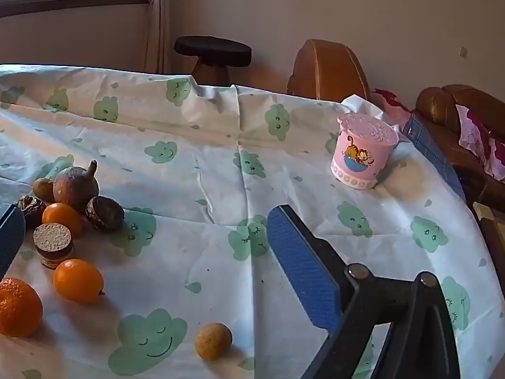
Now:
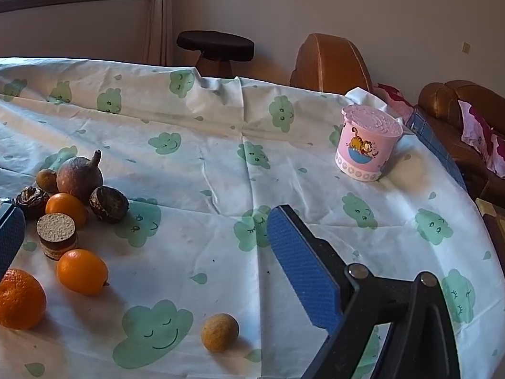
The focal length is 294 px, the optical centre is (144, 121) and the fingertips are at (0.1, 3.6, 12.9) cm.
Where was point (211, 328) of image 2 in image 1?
[204, 336]
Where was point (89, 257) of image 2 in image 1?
[84, 266]
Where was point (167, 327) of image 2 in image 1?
[161, 335]
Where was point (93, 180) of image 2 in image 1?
[89, 190]
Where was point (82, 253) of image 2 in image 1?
[78, 263]
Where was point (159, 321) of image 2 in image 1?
[154, 329]
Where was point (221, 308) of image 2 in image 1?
[215, 317]
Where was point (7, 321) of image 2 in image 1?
[5, 329]
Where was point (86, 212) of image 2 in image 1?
[82, 222]
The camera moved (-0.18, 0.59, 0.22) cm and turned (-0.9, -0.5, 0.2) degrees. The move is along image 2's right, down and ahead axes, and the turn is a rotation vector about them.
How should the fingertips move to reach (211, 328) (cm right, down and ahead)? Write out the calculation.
In image 1: (204, 336)
Lens distortion: too large to triangulate
Depth ≈ 15.6 cm
Right of the camera ≈ 4.4 cm
Down from the camera ≈ 13.7 cm
From the fingertips = (right, down, depth) − fingertips = (4.4, 13.7, 15.6) − (0.1, 3.6, 12.9) = (4.3, 10.1, 2.7) cm
Would the fingertips close on that exact spot? no
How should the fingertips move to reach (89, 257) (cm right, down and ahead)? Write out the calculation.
In image 1: (84, 266)
Lens distortion: too large to triangulate
Depth ≈ 19.7 cm
Right of the camera ≈ -4.1 cm
Down from the camera ≈ 10.0 cm
From the fingertips = (right, down, depth) − fingertips = (-4.1, 10.0, 19.7) − (0.1, 3.6, 12.9) = (-4.2, 6.4, 6.8) cm
Would the fingertips close on that exact spot? no
